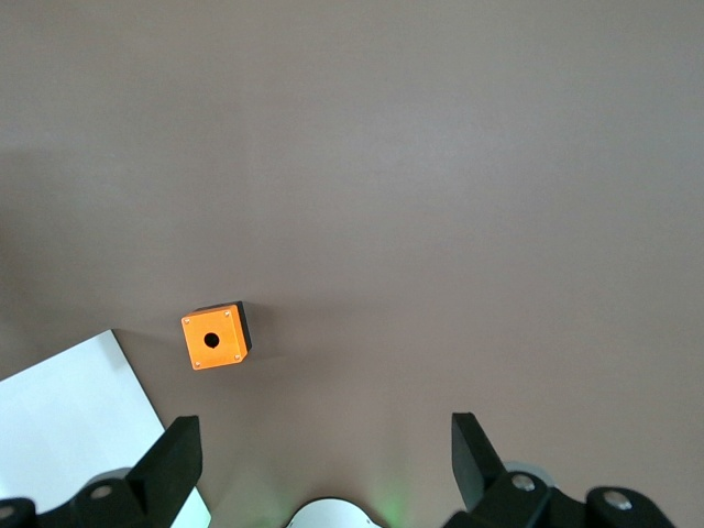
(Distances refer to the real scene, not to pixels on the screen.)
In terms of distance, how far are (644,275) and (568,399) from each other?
0.733ft

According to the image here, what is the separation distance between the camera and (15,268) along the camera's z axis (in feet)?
2.128

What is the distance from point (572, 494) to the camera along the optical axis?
2.255ft

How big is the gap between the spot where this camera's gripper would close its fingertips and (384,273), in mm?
485

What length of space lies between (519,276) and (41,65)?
30.17 inches

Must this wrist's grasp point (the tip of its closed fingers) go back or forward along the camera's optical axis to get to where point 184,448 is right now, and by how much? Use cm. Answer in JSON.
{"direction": "back", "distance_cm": 2.9}

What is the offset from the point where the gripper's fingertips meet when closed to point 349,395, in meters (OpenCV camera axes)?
(0.002, 0.145, 0.506)

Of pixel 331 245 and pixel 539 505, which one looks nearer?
pixel 539 505

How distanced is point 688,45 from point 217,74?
0.667 meters

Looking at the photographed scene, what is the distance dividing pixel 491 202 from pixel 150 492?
0.595m

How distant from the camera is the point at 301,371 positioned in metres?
0.665

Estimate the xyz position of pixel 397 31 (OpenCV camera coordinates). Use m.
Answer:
(0.061, -0.331, 0.598)

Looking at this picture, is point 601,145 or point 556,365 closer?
point 601,145

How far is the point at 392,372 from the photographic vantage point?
0.664m

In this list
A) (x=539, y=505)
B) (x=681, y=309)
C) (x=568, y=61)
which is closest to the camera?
(x=539, y=505)

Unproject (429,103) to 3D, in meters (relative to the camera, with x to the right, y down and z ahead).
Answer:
(0.108, -0.233, 0.610)

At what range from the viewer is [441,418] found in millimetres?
673

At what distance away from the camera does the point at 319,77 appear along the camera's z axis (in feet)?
1.993

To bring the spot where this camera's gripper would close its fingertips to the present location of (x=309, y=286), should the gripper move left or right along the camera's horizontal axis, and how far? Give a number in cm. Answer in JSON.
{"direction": "left", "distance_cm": 5.8}

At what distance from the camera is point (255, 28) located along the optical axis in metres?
0.599

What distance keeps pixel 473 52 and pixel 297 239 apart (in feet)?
1.208

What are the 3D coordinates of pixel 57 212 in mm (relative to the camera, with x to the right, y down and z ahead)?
(-449, -80, 637)

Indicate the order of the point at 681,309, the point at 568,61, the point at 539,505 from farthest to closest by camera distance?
the point at 681,309
the point at 568,61
the point at 539,505

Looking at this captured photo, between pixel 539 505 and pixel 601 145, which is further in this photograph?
pixel 601 145

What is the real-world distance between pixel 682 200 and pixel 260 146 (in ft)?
2.060

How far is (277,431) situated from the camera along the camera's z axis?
0.680 m

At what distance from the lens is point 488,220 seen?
24.85 inches
